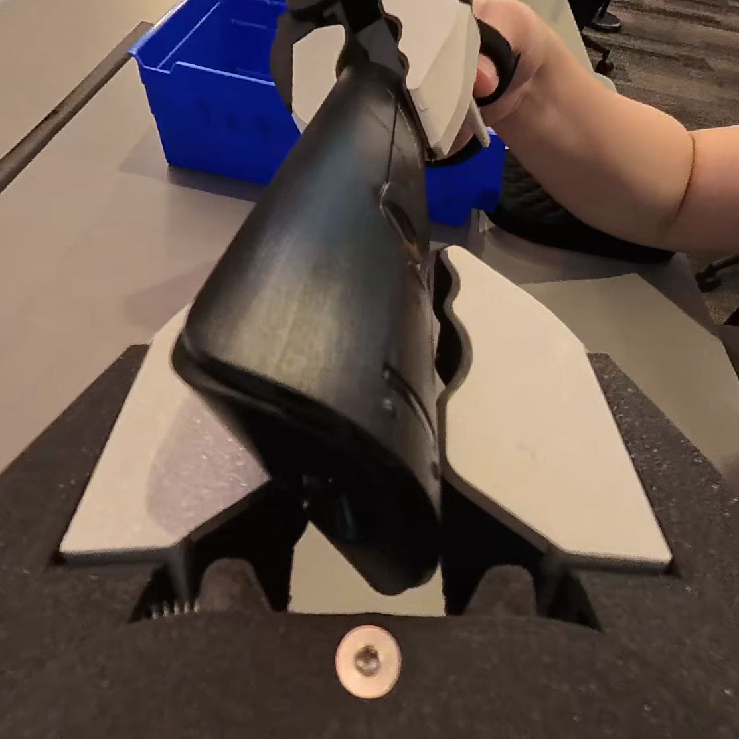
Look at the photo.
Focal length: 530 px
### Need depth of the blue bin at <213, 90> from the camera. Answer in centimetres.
36.9cm

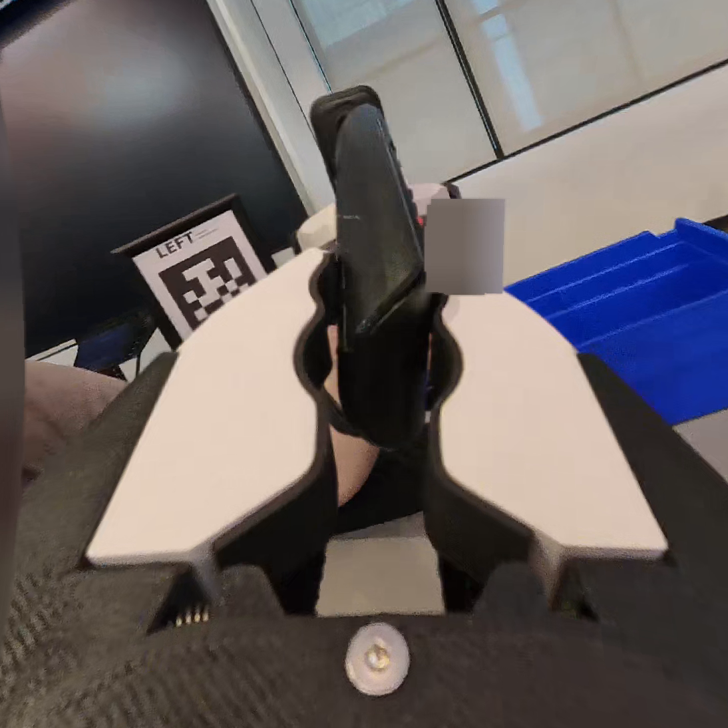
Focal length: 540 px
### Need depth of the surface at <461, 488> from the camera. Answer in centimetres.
7.4cm

